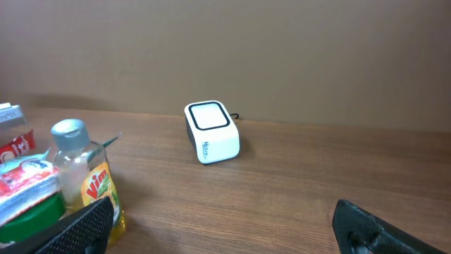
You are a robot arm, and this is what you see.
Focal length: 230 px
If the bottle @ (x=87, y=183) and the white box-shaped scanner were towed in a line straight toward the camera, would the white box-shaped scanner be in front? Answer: No.
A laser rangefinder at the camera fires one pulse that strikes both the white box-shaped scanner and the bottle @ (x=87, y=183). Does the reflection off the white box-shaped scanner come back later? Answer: Yes.
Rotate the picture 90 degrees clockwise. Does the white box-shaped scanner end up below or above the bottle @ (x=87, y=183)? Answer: Below.
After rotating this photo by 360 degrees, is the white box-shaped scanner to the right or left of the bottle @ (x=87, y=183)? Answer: Right.
